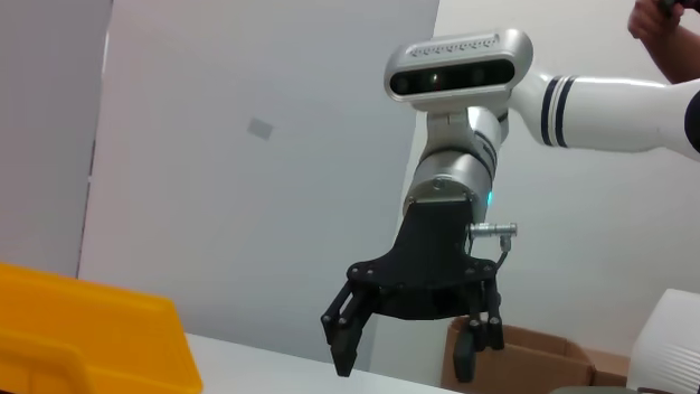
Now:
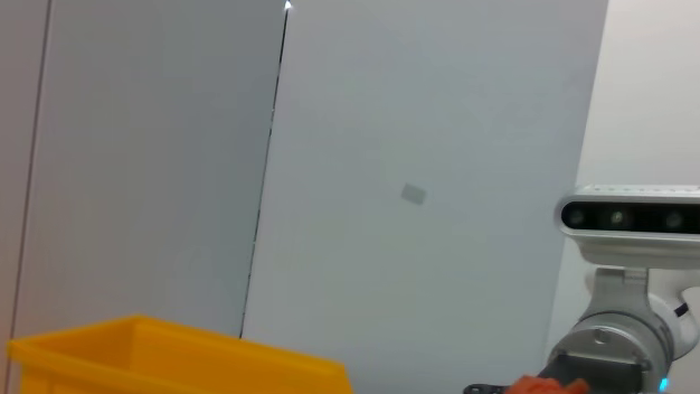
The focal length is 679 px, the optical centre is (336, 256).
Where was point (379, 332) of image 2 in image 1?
[226, 271]
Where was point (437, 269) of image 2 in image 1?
[285, 207]
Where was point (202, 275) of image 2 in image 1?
[27, 211]
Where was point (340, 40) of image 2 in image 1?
out of view
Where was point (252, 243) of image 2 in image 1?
[87, 177]
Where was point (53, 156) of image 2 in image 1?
out of view
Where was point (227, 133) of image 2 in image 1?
[52, 55]
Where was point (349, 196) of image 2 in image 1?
[193, 130]
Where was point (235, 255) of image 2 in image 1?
[67, 190]
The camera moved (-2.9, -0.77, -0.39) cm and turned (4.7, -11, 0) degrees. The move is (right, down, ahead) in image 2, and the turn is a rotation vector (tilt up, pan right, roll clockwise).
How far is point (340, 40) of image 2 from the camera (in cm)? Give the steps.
Same point in image 1: out of view, so can't triangulate
Estimated depth ≈ 88.1 cm
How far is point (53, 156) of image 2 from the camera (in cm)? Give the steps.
Same point in image 1: out of view, so can't triangulate
Estimated depth ≈ 53.6 cm
